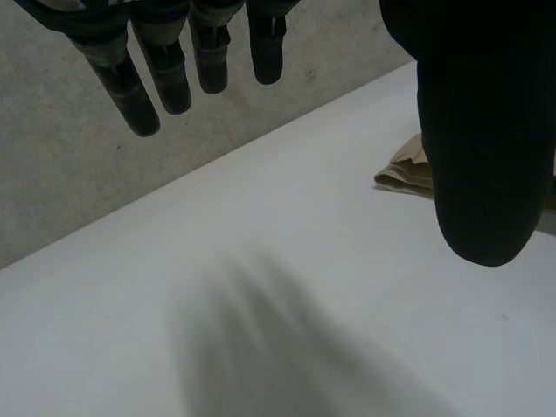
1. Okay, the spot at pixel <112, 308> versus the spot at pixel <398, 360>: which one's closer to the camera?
The spot at pixel <398, 360>.
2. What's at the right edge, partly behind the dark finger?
Tan, cloth-like material
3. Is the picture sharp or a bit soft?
It's a bit soft and grainy, with fairly dim lighting.
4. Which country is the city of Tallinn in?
Estonia
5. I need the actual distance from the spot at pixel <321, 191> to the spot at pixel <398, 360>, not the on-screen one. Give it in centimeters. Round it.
Approximately 23 centimeters.
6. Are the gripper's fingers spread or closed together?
The fingers are spread apart, with gaps between them.
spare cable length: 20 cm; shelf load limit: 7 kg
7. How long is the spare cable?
The spare cable is 20 cm long.
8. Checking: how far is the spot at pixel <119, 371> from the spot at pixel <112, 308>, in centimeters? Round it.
Close to 9 centimeters.
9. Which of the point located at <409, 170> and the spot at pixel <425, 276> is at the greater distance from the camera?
The point located at <409, 170> is more distant.
